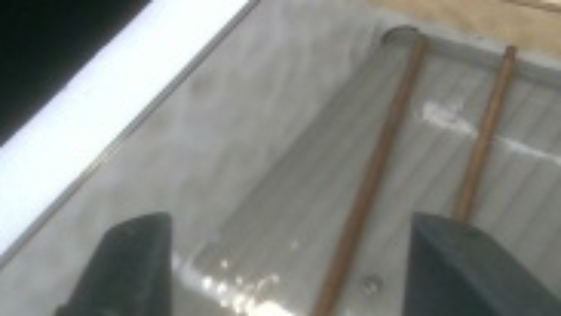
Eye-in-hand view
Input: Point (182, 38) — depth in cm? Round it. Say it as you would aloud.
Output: thirty-nine centimetres
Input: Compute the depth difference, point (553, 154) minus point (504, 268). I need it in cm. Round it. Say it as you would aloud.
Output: nineteen centimetres
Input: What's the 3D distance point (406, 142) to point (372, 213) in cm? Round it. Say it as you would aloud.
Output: four centimetres
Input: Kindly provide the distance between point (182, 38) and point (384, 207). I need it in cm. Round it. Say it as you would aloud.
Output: eighteen centimetres
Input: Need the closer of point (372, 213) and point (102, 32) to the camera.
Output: point (372, 213)
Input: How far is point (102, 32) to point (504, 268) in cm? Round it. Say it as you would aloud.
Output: forty-one centimetres
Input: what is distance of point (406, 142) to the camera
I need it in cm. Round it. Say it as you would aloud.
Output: twenty-nine centimetres
